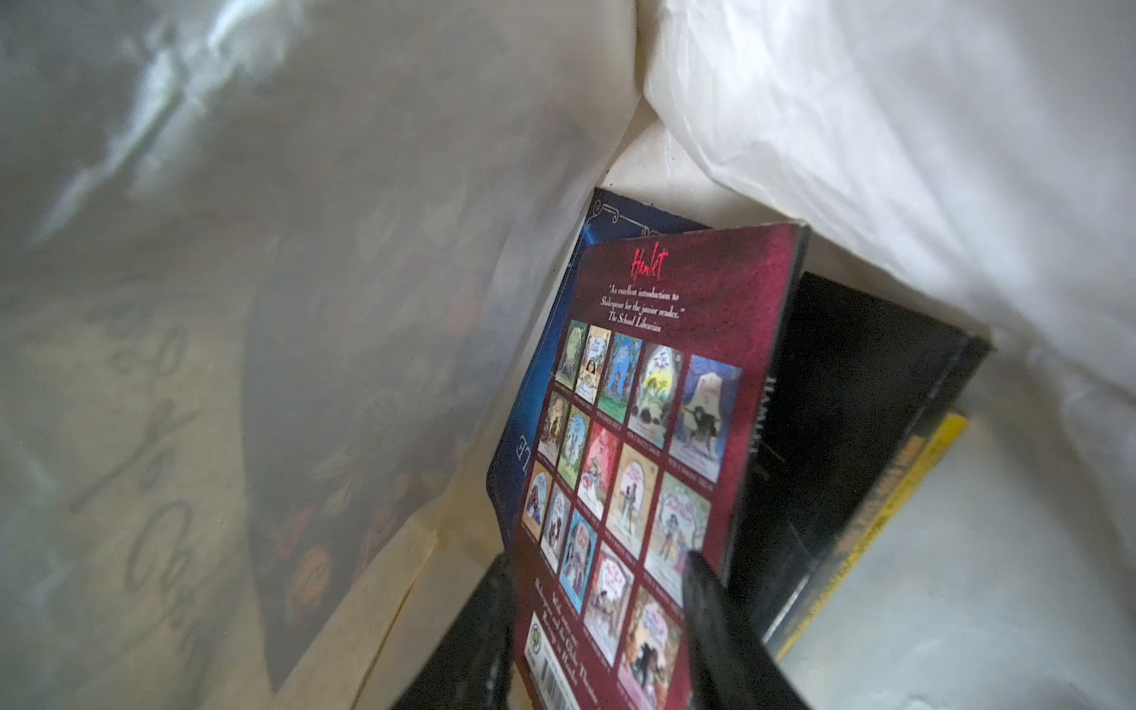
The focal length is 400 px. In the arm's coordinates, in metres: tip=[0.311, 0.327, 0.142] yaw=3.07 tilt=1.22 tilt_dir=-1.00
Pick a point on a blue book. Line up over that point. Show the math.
Blue book: at (529, 405)
Spot straight below the gripper: (863, 556)
Error right in the picture ≈ -0.115 m
Error up in the picture ≈ 0.068 m
Picture right, in the arm's axes = (cos(yaw), sin(yaw)) = (cos(3.07), sin(3.07)) = (-0.997, 0.072)
Picture up, in the arm's axes = (-sin(yaw), cos(yaw)) = (-0.072, -0.997)
Move = error right · picture right + error up · picture up = -0.115 · (-0.997, 0.072) + 0.068 · (-0.072, -0.997) = (0.110, -0.076) m
Target = tip + move = (0.311, 0.327) + (0.110, -0.076) = (0.421, 0.251) m
Distance to move = √(0.110² + (-0.076)²) = 0.134 m
Lined up before the move (within 0.02 m)? 0.134 ≥ 0.02, so no
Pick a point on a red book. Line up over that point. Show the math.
Red book: at (663, 399)
Spot straight below the gripper: (863, 556)
Error right in the picture ≈ -0.009 m
Error up in the picture ≈ 0.047 m
Picture right, in the arm's axes = (cos(yaw), sin(yaw)) = (cos(3.07), sin(3.07)) = (-0.997, 0.072)
Picture up, in the arm's axes = (-sin(yaw), cos(yaw)) = (-0.072, -0.997)
Move = error right · picture right + error up · picture up = -0.009 · (-0.997, 0.072) + 0.047 · (-0.072, -0.997) = (0.006, -0.048) m
Target = tip + move = (0.311, 0.327) + (0.006, -0.048) = (0.317, 0.279) m
Distance to move = √(0.006² + (-0.048)²) = 0.048 m
Lined up before the move (within 0.02 m)? 0.048 ≥ 0.02, so no
